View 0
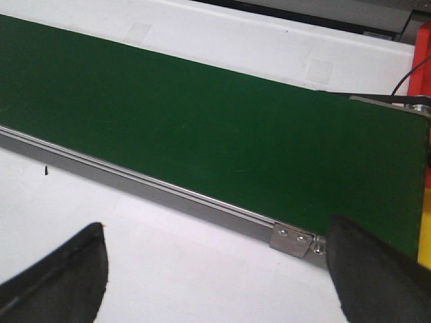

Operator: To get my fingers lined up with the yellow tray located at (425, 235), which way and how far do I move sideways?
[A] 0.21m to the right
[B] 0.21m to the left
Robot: [A] 0.21m to the right
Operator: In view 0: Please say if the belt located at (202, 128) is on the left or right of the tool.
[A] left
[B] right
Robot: [A] left
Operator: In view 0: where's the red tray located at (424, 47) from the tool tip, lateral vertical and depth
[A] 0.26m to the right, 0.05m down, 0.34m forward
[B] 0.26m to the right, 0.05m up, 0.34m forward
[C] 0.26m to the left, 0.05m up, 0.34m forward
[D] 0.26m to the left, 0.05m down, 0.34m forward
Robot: [B] 0.26m to the right, 0.05m up, 0.34m forward
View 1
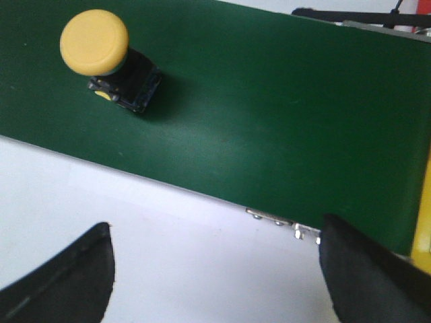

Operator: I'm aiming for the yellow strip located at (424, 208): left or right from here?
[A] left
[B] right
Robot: [B] right
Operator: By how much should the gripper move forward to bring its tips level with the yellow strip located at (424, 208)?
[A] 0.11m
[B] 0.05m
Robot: [A] 0.11m
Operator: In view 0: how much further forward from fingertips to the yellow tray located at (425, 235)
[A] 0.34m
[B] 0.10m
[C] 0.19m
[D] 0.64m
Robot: [C] 0.19m
